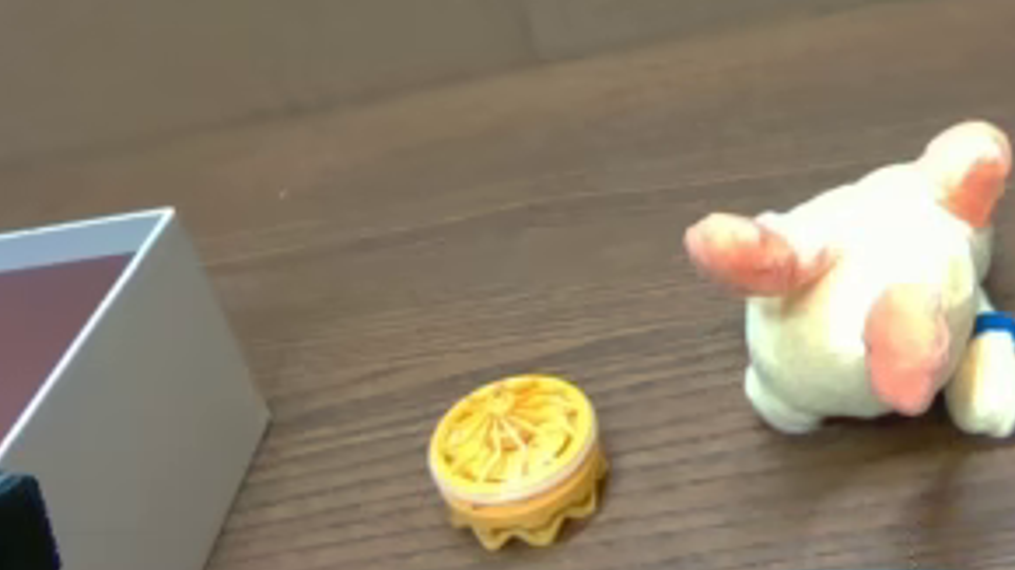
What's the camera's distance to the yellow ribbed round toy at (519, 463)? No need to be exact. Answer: 0.33 metres
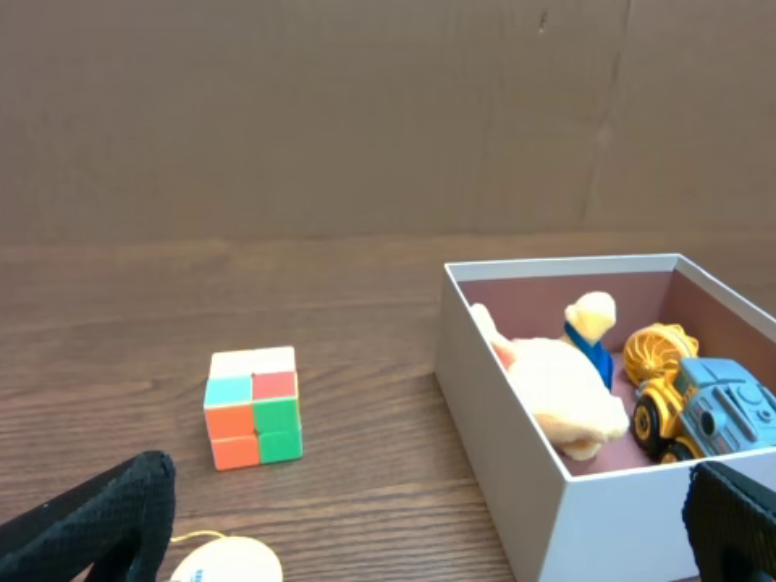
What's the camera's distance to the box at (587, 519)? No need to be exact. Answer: 0.22 metres
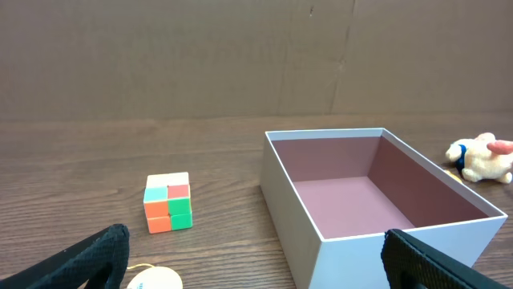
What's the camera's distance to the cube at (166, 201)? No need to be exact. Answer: 0.28 metres
